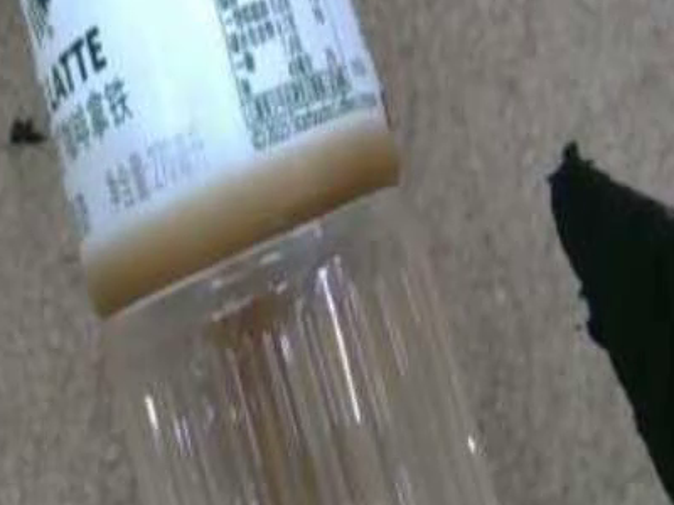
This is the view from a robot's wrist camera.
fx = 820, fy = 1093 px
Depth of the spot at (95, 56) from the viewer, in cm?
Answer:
That's 11.6 centimetres.
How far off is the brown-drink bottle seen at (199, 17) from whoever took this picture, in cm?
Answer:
11.4 centimetres or so.
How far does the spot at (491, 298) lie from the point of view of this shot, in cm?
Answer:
I'd say 18.4 centimetres.
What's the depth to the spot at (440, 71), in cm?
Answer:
Somewhere near 18.4 centimetres.
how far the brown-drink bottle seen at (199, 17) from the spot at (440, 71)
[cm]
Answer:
Roughly 8.1 centimetres.
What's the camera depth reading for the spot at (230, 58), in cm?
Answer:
About 11.5 centimetres.
